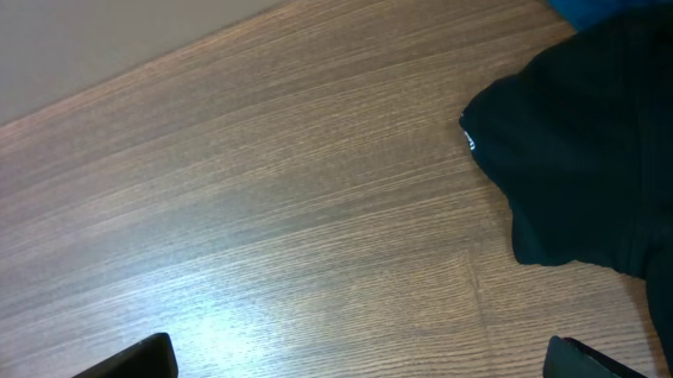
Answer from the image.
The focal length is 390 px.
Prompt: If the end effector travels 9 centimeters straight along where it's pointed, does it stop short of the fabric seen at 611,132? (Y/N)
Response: Y.

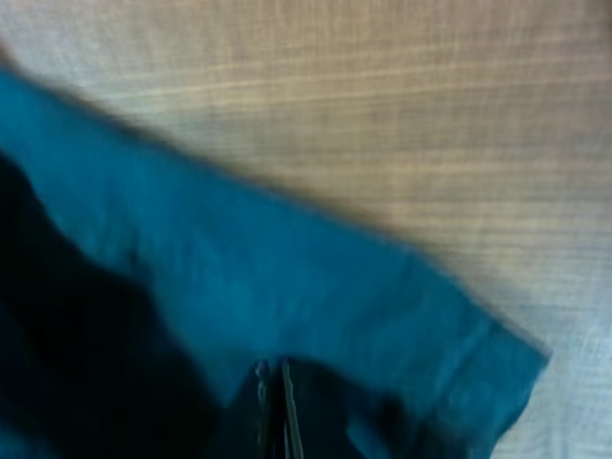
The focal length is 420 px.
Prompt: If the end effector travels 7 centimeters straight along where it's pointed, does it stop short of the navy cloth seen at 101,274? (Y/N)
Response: N.

